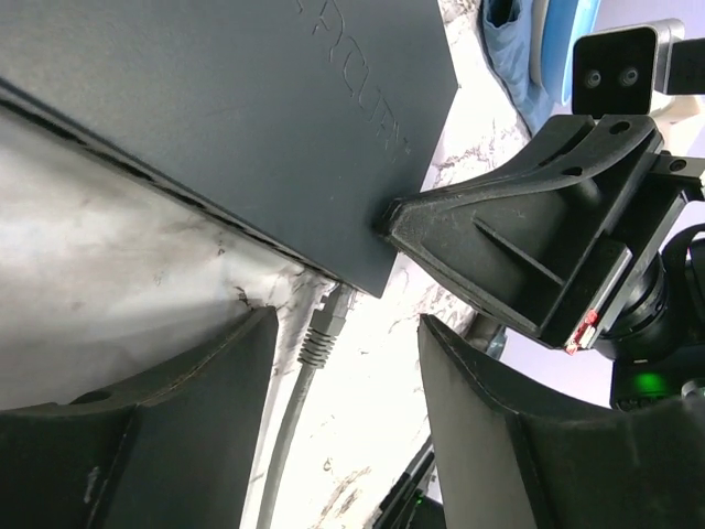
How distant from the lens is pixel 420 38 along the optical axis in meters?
0.139

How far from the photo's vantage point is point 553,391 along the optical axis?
0.081 m

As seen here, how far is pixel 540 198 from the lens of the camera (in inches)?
6.69

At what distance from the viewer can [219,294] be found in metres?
0.129

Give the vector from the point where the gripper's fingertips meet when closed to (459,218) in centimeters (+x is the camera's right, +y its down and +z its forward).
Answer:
(4.4, -3.7, 0.5)

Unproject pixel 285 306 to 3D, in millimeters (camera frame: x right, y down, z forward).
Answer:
(-26, 14, 162)

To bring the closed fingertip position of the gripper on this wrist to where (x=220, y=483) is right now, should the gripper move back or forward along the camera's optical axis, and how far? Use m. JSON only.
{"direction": "back", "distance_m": 0.043}

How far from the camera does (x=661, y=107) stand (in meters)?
0.201

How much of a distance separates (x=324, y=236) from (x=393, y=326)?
0.563 feet

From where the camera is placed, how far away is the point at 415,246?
14.8 cm

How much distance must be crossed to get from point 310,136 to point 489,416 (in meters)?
0.072

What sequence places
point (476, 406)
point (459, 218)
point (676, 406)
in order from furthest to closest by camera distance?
point (459, 218)
point (476, 406)
point (676, 406)

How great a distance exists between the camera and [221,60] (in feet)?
0.241

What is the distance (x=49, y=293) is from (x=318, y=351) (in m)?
0.095

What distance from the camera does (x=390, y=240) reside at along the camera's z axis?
0.146 metres

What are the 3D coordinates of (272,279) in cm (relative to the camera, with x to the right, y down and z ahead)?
(-2.9, 0.3, 15.0)

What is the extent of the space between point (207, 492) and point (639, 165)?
0.626ft

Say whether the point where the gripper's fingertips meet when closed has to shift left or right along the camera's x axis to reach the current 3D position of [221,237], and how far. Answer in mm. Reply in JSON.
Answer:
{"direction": "left", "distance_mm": 32}

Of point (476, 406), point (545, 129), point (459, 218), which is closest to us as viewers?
point (476, 406)

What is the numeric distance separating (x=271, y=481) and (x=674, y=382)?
8.63 inches

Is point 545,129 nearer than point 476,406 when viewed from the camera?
No

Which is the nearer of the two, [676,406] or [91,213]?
[676,406]

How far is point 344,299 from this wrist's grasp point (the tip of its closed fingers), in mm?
17

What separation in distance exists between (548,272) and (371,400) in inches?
6.23

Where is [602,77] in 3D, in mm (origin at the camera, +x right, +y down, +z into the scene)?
(125, -97, 216)

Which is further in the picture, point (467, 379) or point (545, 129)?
point (545, 129)

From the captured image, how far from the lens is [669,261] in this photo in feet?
0.747
